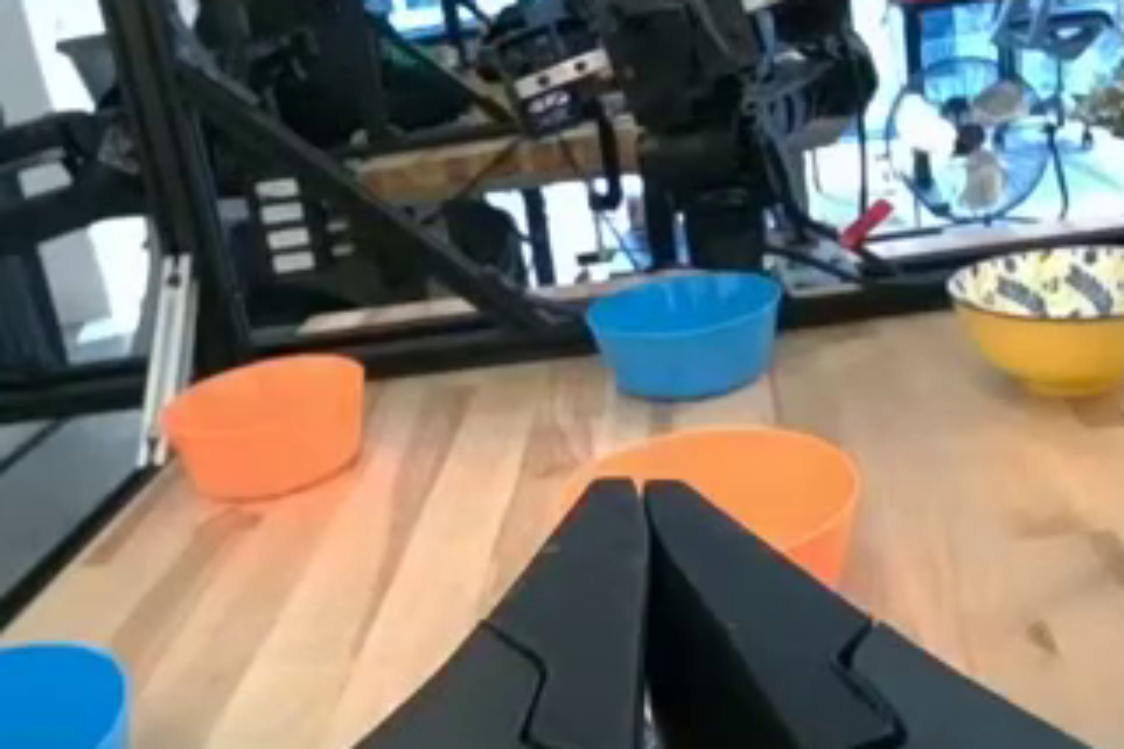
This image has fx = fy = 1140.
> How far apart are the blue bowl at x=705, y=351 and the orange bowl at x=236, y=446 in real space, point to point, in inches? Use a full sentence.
The straight-line distance between the blue bowl at x=705, y=351 and the orange bowl at x=236, y=446 is 10.4 inches.
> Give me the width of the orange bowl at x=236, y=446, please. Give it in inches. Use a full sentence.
A gripper closing on the orange bowl at x=236, y=446 needs an opening of about 4.0 inches.
